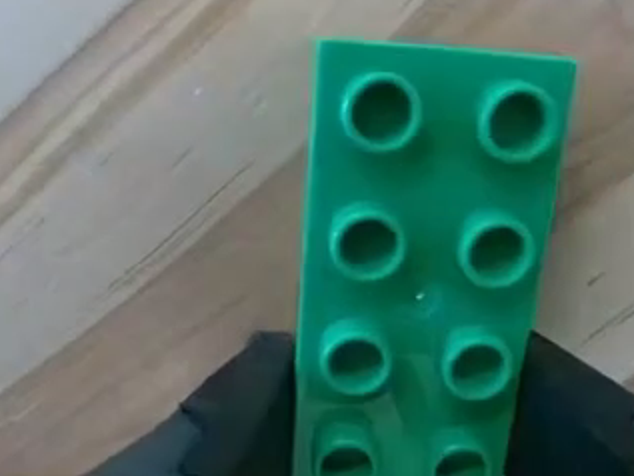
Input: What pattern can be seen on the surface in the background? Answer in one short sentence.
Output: It has a light brown wood grain with darker streaks running diagonally.
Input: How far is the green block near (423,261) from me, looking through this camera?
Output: About 7.9 cm.
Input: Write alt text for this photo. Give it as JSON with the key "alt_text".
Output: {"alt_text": "A green toy brick with two columns of hollow round studs, seen from above between dark gripper fingers over a wooden surface."}
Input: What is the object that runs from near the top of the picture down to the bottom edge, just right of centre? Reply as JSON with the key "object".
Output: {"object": "green studded plastic toy brick"}
